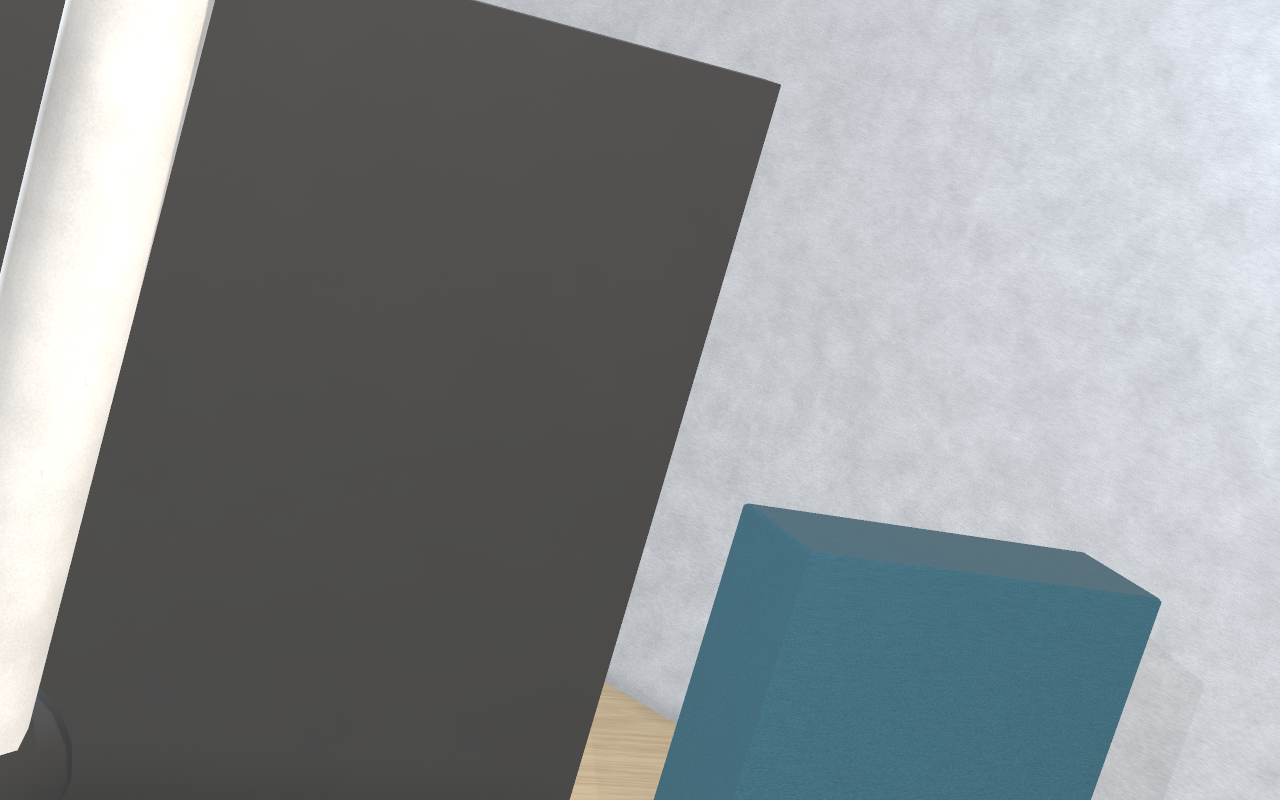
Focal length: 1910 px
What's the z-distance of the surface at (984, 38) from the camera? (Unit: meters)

3.05

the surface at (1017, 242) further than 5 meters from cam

no

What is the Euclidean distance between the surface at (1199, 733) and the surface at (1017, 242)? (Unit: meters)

0.80

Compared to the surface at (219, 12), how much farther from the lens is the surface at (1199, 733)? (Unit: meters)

1.90

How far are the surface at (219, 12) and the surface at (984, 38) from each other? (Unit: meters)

2.29

